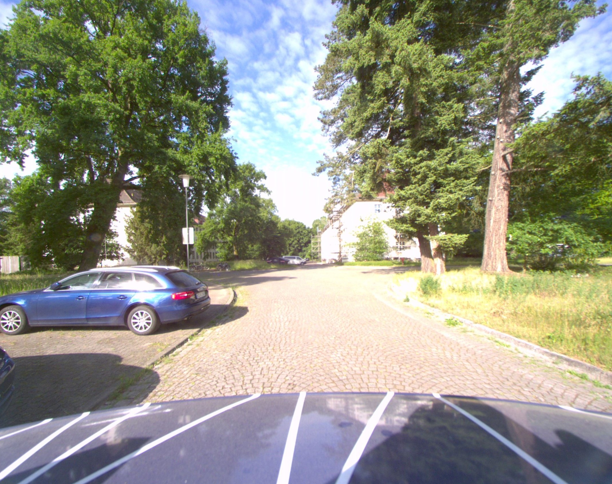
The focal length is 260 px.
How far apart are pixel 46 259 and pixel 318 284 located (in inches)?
864

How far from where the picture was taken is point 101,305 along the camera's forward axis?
17.3 feet

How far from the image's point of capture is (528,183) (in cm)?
1454

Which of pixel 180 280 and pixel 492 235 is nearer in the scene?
pixel 180 280

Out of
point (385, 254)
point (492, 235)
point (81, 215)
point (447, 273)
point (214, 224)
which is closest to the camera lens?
point (492, 235)

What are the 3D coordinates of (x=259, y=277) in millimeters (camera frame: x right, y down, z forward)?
(-3970, 3066, 21938)

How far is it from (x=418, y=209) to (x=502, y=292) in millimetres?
5246

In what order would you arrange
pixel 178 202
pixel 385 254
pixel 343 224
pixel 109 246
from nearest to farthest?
pixel 178 202, pixel 109 246, pixel 385 254, pixel 343 224

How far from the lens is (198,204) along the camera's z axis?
2827 cm

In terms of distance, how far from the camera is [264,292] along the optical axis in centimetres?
1249

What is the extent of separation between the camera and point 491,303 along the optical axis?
7.16m

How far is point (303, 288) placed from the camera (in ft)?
44.1

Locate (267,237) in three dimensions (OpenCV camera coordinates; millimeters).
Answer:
(-10880, -1244, 74214)

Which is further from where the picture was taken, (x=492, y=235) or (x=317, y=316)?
(x=492, y=235)

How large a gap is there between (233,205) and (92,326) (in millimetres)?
50906

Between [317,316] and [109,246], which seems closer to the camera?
[317,316]

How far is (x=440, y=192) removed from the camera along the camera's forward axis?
1252cm

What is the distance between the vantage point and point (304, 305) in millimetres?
8858

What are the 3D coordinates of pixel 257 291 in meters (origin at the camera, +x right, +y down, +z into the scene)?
(-2.42, 2.53, 12.90)

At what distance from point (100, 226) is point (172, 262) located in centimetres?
2995

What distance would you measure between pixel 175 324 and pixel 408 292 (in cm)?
891

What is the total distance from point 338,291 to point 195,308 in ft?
25.2

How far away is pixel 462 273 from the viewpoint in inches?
561
